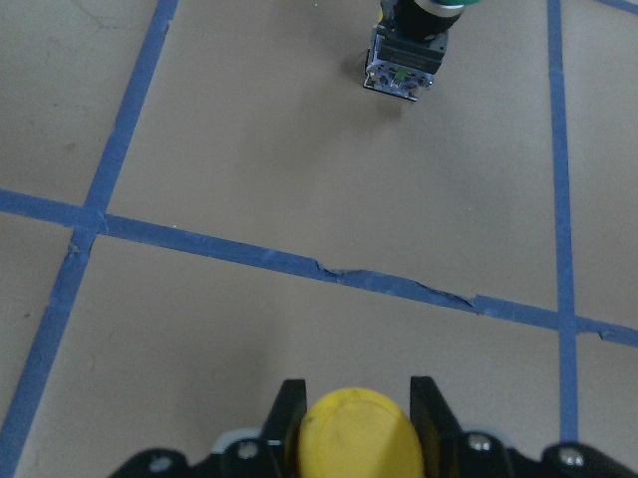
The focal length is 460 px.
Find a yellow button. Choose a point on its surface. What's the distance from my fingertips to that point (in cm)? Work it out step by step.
Where the fingertips would meet: at (355, 405), depth ≈ 16.0 cm
Yellow button: at (355, 435), depth ≈ 13.3 cm
Forward = object depth - fingertip depth = 13.3 - 16.0 = -2.7 cm
Right of the fingertips ≈ -0.2 cm
Down from the fingertips ≈ -0.1 cm
Total distance = √(forward² + right² + down²) = √((-2.7)² + (-0.2)² + (-0.1)²) = 2.7 cm
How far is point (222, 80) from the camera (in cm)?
24.3
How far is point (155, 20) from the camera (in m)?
0.246
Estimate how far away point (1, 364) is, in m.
0.184
